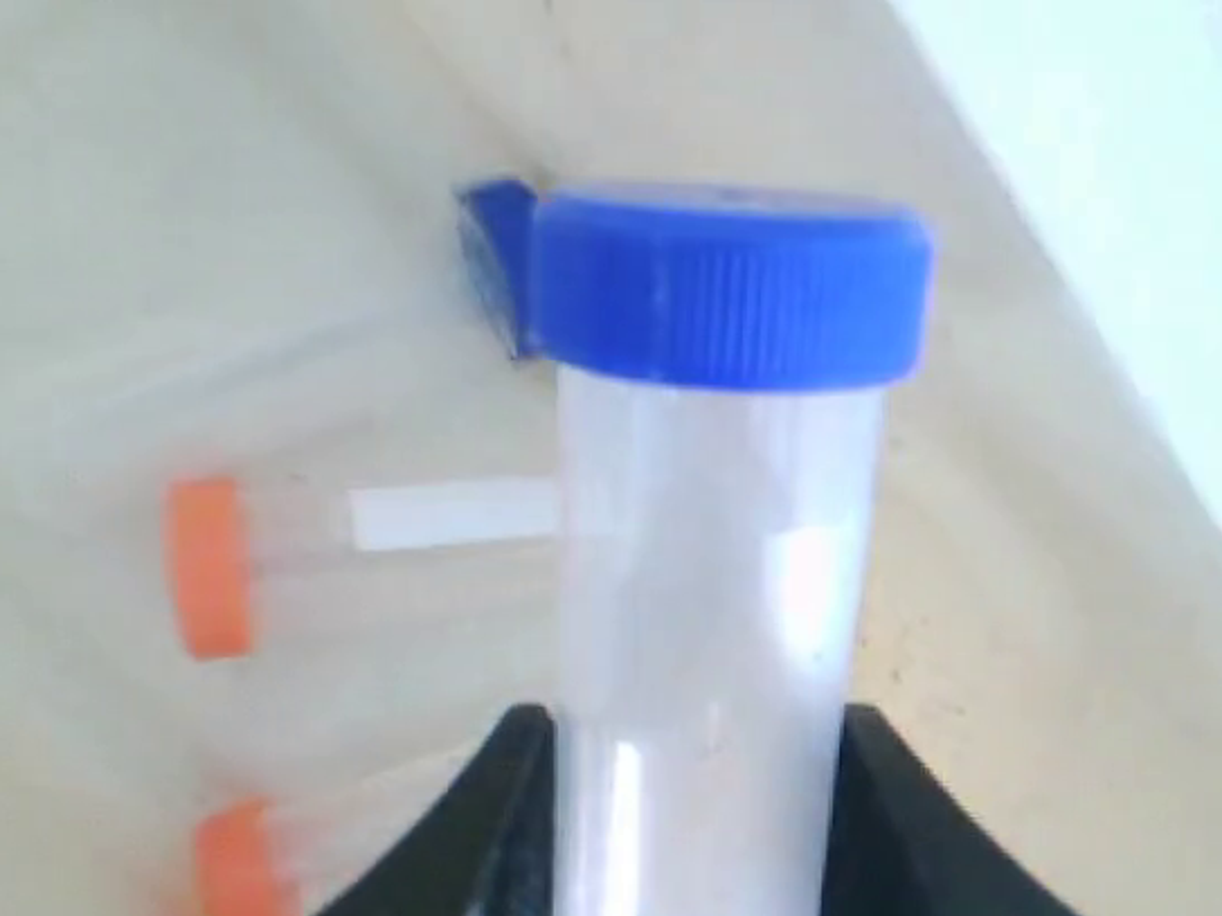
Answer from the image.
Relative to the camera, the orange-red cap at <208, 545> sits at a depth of 23.2 centimetres.
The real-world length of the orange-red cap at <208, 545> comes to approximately 3.8 centimetres.
